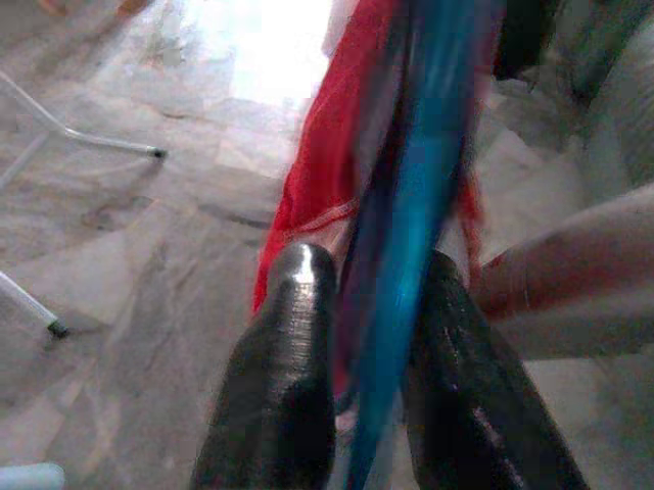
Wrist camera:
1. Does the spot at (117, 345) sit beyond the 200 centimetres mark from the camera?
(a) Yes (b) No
b
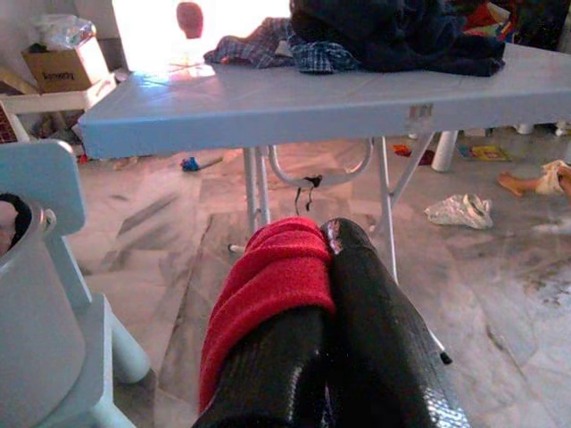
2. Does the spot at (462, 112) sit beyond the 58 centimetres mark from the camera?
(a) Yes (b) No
b
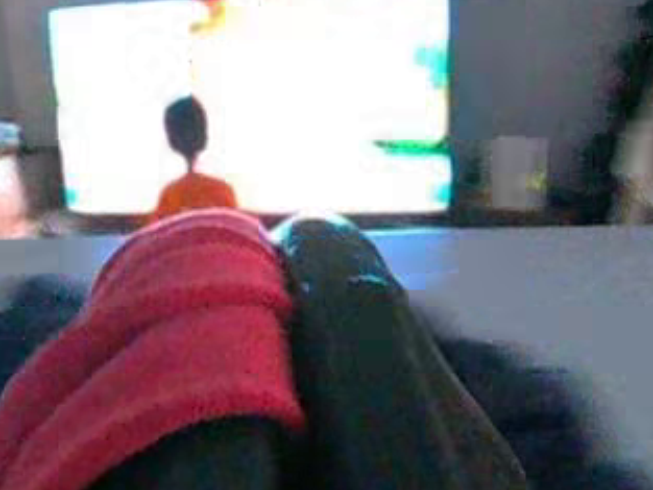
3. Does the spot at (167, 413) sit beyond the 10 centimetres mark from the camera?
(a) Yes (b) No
b
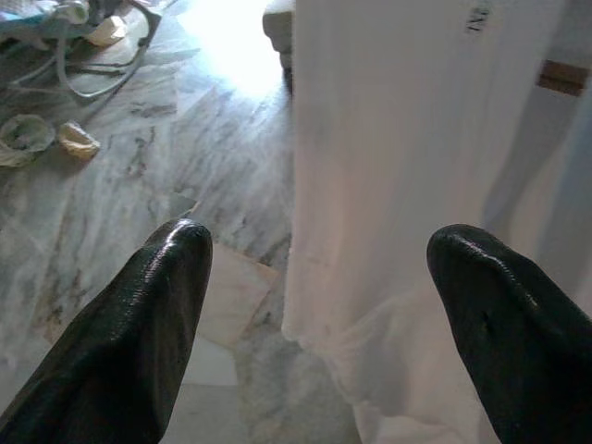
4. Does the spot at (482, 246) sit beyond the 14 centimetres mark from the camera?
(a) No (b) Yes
a
